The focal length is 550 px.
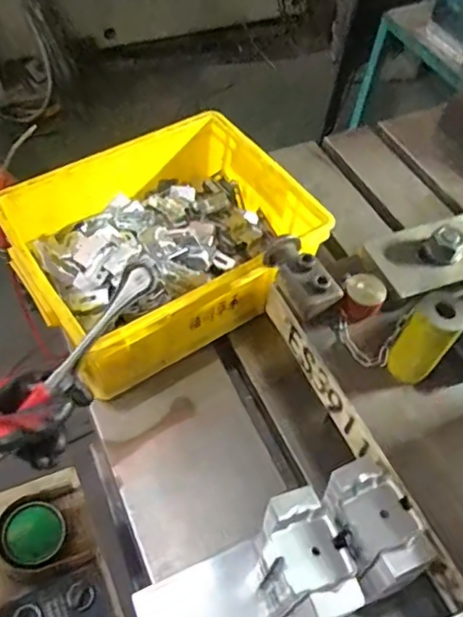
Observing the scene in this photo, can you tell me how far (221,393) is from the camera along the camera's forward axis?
64.8 centimetres

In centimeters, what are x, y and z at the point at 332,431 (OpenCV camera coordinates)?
(11.6, 14.2, 64.4)

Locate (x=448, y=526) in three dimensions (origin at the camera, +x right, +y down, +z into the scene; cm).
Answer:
(17.7, 18.0, 46.7)

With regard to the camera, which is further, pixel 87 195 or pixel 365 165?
pixel 365 165

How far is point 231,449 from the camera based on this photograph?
2.038ft

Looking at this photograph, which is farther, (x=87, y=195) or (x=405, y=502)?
(x=87, y=195)

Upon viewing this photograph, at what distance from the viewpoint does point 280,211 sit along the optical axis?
72.6 centimetres

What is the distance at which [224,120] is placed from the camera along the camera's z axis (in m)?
0.755

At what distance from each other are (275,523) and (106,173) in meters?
0.487

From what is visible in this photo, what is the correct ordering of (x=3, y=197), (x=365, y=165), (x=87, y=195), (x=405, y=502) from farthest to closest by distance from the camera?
1. (x=365, y=165)
2. (x=87, y=195)
3. (x=3, y=197)
4. (x=405, y=502)

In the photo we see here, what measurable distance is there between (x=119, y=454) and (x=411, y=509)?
1.005 feet

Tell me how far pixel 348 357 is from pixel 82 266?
11.90 inches

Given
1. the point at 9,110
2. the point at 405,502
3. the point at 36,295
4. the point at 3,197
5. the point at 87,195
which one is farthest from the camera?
the point at 9,110

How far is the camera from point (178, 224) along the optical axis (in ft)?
2.406

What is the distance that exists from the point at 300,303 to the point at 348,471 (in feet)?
0.543

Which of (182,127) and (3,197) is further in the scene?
(182,127)

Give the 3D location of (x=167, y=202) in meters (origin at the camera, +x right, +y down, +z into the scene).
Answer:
(-0.089, -0.147, 0.747)

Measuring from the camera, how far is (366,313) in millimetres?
563

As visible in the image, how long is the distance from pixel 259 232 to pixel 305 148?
23.9 cm

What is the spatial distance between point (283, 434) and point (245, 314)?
0.158 meters

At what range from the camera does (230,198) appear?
2.535ft

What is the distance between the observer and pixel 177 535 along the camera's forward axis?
1.887 feet

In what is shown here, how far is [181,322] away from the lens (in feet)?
2.073
